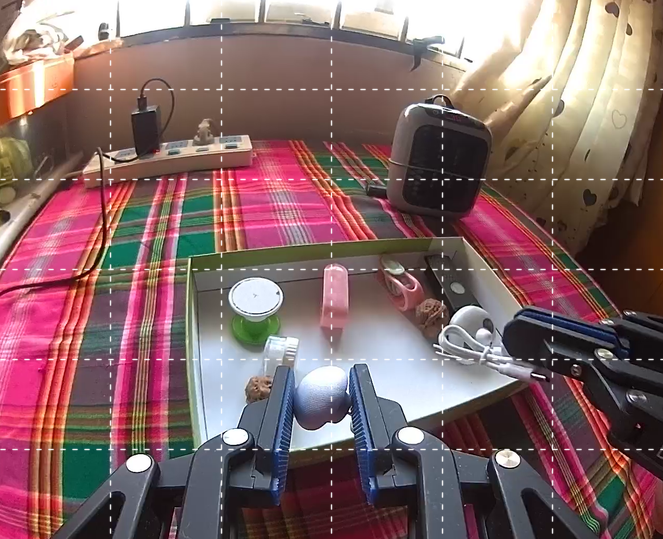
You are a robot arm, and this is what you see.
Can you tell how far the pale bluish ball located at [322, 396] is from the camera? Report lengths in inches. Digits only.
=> 4.0
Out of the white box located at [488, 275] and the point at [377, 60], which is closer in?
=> white box located at [488, 275]
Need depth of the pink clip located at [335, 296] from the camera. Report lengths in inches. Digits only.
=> 8.6
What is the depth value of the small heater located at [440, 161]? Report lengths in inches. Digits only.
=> 12.9
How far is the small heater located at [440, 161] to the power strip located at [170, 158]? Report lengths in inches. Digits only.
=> 13.5
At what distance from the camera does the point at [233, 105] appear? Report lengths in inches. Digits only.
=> 20.6
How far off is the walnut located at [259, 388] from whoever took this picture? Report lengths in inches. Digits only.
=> 6.0
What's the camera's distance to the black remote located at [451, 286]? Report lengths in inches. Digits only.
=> 9.7
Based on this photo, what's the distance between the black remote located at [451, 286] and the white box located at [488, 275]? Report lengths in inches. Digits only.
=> 1.6
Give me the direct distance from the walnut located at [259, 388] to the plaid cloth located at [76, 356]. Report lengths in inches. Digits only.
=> 5.8
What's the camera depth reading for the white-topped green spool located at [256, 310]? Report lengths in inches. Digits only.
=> 7.3
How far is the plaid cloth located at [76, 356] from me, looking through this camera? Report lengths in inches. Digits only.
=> 6.6
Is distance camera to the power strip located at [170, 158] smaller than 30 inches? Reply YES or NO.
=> YES.
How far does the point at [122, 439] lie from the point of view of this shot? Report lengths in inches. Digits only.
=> 5.4
